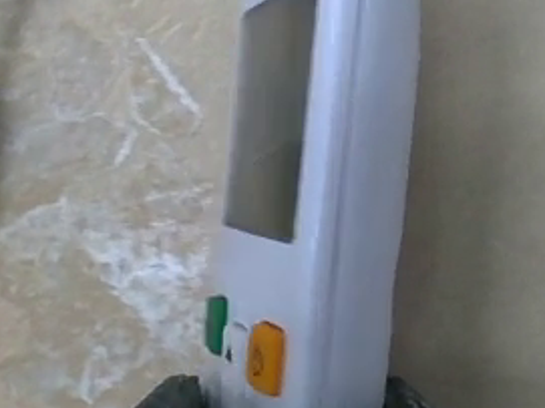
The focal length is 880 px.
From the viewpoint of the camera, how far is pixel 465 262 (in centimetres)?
14.6

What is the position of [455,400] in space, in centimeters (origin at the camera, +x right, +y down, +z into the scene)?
(3.1, 3.4, 14.6)

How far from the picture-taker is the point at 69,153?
0.175m

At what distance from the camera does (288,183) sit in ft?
0.394

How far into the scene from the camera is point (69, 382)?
6.88 inches

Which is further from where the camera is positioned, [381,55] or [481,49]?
[481,49]

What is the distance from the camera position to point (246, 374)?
126 millimetres

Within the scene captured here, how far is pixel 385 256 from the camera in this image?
0.389 ft

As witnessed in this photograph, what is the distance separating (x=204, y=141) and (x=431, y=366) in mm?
58

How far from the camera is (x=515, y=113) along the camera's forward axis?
0.470 feet

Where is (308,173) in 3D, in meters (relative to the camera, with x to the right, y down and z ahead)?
(0.005, -0.004, 0.116)

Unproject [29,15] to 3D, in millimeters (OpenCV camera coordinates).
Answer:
(-49, -38, 179)

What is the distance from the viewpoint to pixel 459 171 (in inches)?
5.77

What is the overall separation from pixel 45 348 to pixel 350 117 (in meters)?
0.093

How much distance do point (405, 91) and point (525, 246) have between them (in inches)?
1.61

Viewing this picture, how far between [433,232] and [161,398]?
5.4 cm

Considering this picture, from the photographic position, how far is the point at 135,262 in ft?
0.555

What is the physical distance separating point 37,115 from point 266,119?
0.068 m

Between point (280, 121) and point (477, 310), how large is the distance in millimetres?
50
